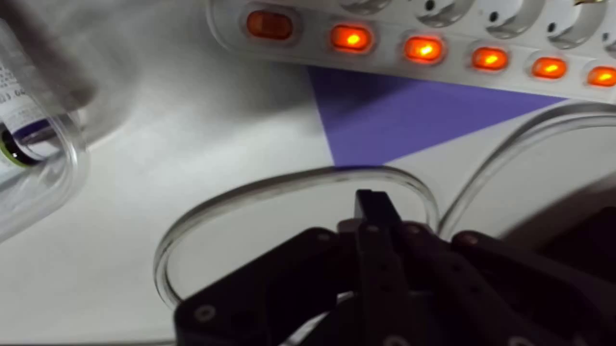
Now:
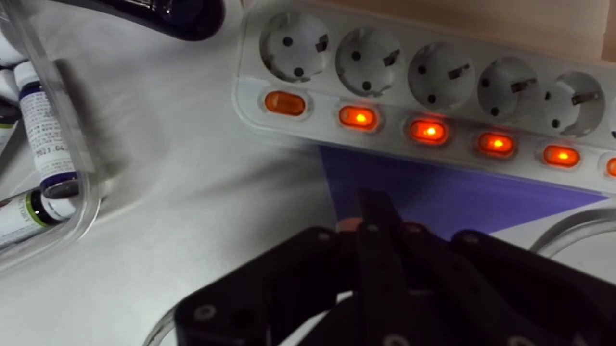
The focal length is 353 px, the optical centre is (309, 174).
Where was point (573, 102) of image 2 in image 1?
[575, 1]
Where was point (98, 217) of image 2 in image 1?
[80, 148]
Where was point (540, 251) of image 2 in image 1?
[507, 148]
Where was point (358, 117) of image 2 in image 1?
[350, 38]
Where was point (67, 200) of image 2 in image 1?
[45, 142]
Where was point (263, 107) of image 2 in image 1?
[245, 31]
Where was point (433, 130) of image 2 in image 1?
[429, 49]
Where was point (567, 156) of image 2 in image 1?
[555, 68]
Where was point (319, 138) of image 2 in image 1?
[308, 63]
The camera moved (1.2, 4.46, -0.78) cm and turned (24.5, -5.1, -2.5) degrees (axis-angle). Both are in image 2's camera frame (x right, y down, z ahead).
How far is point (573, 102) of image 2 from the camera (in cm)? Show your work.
In image 1: (575, 1)
Lens distortion: small
Corrected for the turn = (575, 1) rotated by (-24.5, 5.1, 2.5) degrees = (601, 170)
Shift in y = 170 - 102 = 68 px
Pixels from centre = 170 - 174 = -4 px
Depth = (focal length * move down - pixels from centre * move ahead) / shift = (353 * 4.46 - (-4) * (-0.78)) / 68 = (1574.38 - 3.12) / 68 = 1571.26 / 68 = 23.1 cm
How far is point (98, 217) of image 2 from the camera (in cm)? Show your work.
In image 1: (80, 148)
Lens distortion: small
Corrected for the turn = (80, 148) rotated by (-24.5, 5.1, 2.5) degrees = (110, 292)
Shift in y = 292 - 217 = 75 px
Pixels from centre = 292 - 174 = 118 px
Depth = (focal length * move down - pixels from centre * move ahead) / shift = (353 * 4.46 - 118 * (-0.78)) / 75 = (1574.38 - (-92.04)) / 75 = 1666.42 / 75 = 22.2 cm
